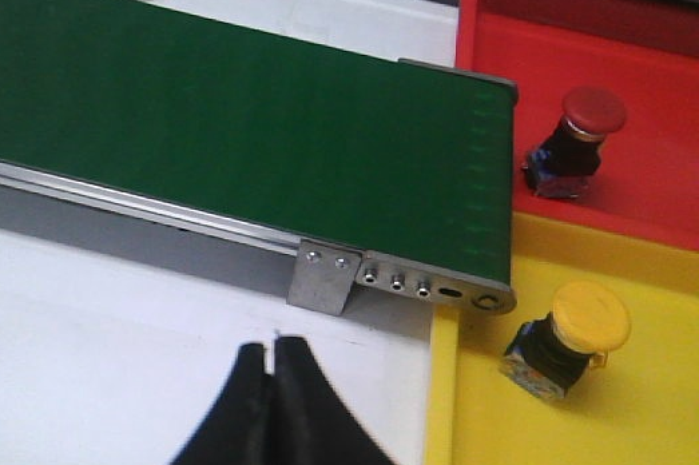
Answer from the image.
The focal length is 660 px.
Looking through the wrist camera, on which side of the gripper would you not find the yellow button at (590, 317): left or right?
left

Cropping away the half of the image with the red button at (594, 110), which half would be kept, left or right?
left

If a waterline drawn on the image rose steadily from its bottom edge, which of the yellow button at (590, 317) or the red button at (594, 110) would it reach first?
the yellow button

From the camera's view, which side of the gripper, left or right, is the same side the yellow button at (590, 317) is on?
right

